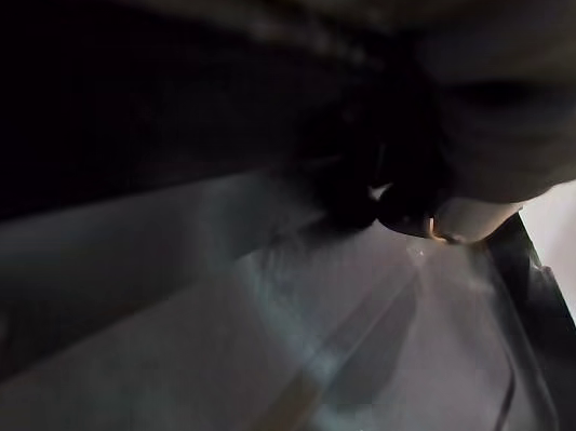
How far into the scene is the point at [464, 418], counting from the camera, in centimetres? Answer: 12.2
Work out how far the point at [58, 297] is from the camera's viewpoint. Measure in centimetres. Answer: 4.1
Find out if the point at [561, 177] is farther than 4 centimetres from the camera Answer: yes
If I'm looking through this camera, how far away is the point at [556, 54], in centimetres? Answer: 4.2
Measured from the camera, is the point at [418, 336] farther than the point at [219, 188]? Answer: yes
